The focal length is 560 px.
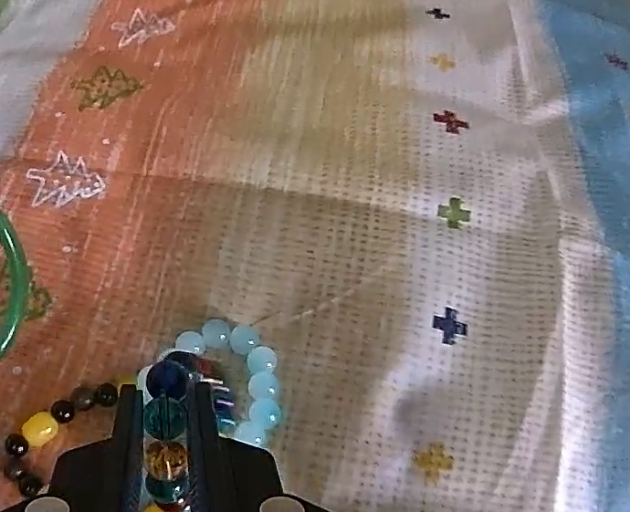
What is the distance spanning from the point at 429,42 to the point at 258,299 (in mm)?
209

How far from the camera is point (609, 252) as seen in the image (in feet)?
0.85

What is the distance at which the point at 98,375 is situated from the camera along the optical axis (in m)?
0.21

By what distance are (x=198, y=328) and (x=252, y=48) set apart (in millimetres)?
181

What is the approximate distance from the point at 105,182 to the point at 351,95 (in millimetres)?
140

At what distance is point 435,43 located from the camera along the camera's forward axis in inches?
13.23

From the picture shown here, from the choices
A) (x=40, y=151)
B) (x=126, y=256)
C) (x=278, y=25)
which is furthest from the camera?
(x=278, y=25)

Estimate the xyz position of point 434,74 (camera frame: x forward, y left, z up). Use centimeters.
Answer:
(31.8, -7.5, 10.6)

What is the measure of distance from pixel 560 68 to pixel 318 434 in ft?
0.94

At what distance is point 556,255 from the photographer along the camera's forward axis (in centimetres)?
25.4

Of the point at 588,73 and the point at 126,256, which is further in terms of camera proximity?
the point at 588,73

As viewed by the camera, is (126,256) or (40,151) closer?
(126,256)

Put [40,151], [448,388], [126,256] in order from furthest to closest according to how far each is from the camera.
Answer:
[40,151], [126,256], [448,388]

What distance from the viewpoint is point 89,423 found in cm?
19.9

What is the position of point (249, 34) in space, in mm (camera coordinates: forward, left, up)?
(328, 35, 137)

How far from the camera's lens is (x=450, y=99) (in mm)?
307

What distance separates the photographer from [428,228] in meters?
0.26

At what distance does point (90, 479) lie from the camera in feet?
0.26

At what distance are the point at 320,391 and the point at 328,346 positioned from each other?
1.9cm

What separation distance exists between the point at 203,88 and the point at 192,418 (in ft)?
0.78

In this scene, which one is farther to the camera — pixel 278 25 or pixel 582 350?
pixel 278 25

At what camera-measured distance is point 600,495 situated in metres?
0.20

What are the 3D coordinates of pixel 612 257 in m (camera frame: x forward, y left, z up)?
(0.256, -0.153, 0.000)
